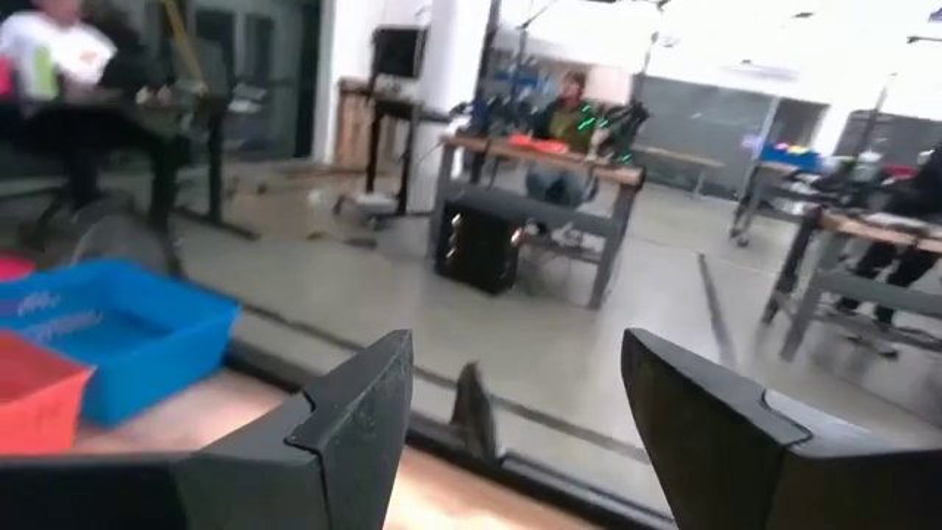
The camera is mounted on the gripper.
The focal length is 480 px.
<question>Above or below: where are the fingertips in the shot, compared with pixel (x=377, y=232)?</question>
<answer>below</answer>
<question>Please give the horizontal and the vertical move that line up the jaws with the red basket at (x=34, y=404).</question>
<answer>left by 25.1 cm; down by 10.4 cm</answer>
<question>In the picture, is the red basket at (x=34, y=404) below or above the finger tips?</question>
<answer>below</answer>
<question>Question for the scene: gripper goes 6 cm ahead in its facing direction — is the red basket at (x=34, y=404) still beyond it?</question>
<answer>yes</answer>
